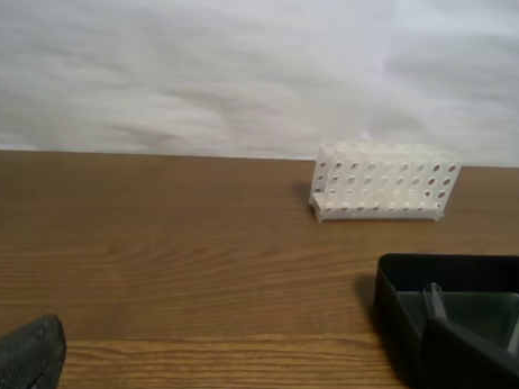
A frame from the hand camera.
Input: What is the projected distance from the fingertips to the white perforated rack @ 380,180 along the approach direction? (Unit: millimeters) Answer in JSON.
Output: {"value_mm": 360}
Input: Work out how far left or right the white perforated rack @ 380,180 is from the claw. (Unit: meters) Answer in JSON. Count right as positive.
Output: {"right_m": 0.17}
